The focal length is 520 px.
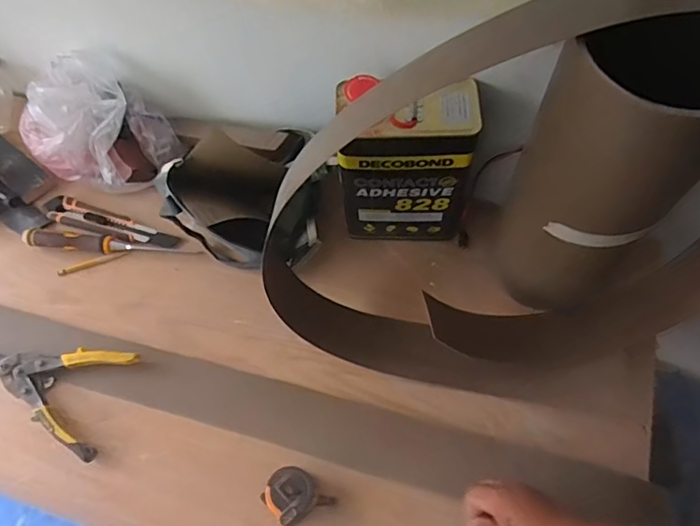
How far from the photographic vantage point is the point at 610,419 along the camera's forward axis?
67.0 cm

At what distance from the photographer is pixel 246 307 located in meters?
0.764

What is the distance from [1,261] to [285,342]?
49.9 cm

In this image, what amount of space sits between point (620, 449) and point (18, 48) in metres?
1.130

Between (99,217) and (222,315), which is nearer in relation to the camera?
(222,315)

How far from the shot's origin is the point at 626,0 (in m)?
0.458

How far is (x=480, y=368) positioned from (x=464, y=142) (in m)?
0.322

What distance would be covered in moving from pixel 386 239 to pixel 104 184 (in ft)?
1.558

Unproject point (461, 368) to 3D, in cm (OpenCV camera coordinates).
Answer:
(16.0, 15.2, 74.2)

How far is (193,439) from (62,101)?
1.739ft

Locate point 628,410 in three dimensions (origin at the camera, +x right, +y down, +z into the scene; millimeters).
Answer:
(361, 191, 667)

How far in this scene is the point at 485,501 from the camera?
0.523 meters

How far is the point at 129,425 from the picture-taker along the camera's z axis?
70.4cm

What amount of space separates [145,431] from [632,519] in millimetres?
628

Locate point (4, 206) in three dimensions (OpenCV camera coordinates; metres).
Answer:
(-0.571, -0.094, 0.862)

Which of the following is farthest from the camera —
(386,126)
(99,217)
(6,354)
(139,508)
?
(99,217)

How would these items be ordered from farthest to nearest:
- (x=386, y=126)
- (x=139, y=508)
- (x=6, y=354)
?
(x=6, y=354), (x=139, y=508), (x=386, y=126)

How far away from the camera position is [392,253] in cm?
80.1

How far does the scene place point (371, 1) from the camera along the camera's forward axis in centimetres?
52.8

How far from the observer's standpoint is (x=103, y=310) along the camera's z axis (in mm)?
792

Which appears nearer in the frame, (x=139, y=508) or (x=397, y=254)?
(x=139, y=508)

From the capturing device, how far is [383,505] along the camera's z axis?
639 mm

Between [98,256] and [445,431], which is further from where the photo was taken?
[98,256]
